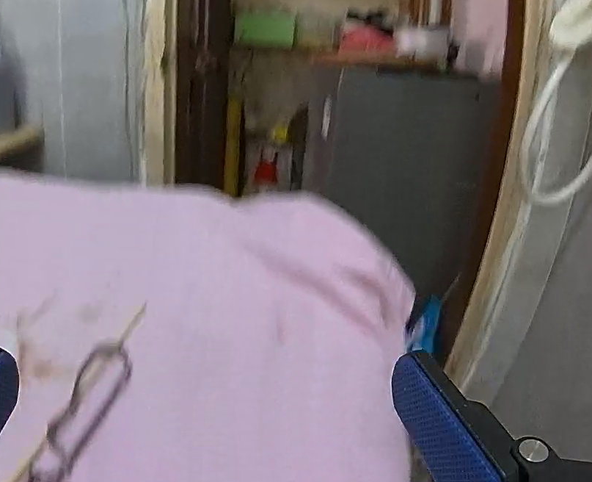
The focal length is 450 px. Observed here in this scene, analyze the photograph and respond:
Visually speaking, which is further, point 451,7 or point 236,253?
point 451,7

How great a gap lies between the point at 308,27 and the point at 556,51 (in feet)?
4.698

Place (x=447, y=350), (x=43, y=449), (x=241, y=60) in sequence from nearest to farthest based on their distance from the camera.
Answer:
(x=43, y=449), (x=447, y=350), (x=241, y=60)

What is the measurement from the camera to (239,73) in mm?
1977

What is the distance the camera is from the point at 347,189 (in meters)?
1.202

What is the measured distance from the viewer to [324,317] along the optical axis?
1.039 feet

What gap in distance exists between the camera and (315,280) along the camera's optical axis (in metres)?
0.346

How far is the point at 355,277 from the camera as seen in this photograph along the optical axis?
360 millimetres

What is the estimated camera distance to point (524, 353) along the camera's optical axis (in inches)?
36.17

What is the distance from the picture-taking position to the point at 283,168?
1.775 meters

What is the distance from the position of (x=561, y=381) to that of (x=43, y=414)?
876mm

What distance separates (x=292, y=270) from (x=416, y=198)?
0.935m

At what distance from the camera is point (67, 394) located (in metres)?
0.222

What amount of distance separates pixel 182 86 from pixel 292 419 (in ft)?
2.461

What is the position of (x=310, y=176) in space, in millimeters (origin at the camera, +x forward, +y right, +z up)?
(1464, 50, 207)

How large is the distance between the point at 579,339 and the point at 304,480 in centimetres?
74.9

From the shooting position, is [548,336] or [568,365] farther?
[548,336]

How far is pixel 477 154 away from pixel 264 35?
1063mm

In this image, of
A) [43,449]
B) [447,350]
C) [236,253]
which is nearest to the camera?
[43,449]

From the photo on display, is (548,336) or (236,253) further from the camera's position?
(548,336)

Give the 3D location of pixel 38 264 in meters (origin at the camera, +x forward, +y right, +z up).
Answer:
(0.329, -0.210, -0.022)

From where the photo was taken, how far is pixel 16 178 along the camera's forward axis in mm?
473

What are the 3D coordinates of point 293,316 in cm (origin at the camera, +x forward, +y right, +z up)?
(31.4, -0.1, -5.2)
